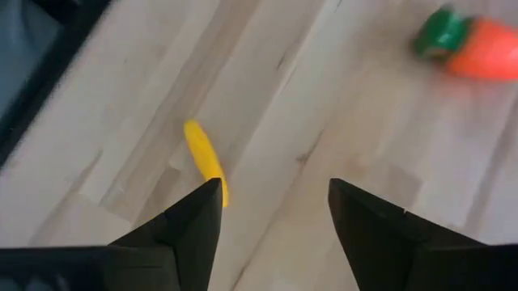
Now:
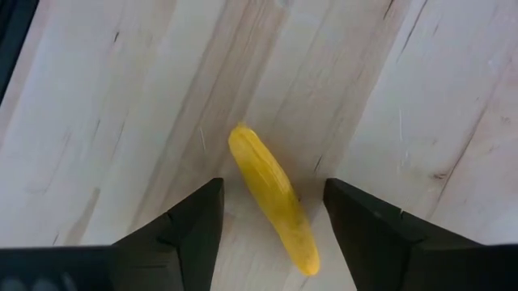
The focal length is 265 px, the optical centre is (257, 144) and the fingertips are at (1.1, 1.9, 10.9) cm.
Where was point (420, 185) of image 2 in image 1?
[290, 164]
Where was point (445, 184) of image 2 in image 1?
[304, 164]
